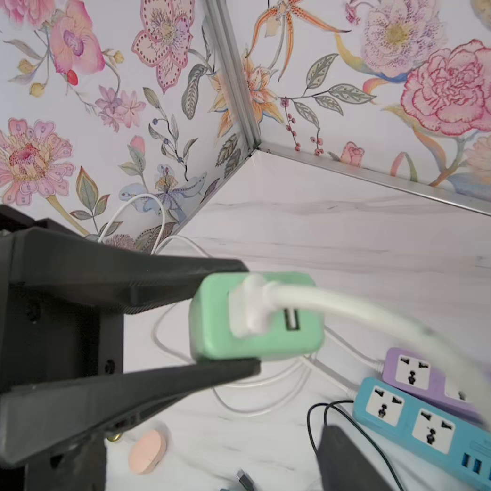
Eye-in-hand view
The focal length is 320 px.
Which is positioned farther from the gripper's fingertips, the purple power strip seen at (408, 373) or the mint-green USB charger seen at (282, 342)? The purple power strip.
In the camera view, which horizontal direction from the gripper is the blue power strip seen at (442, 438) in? Right.
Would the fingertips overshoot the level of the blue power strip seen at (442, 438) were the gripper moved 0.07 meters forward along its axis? No.
